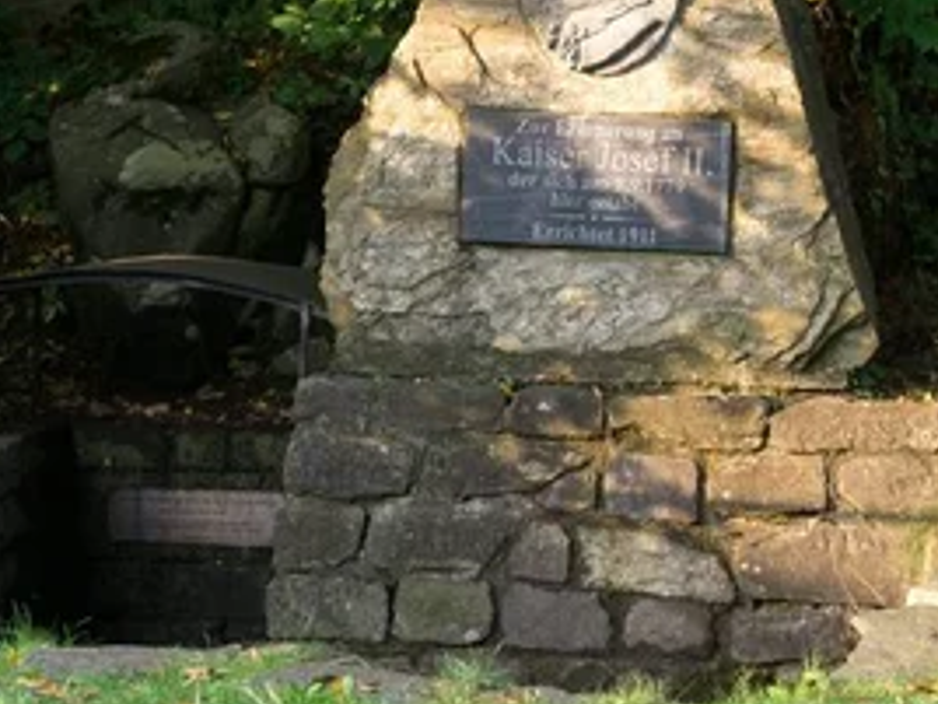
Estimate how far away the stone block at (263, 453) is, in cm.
1084.4
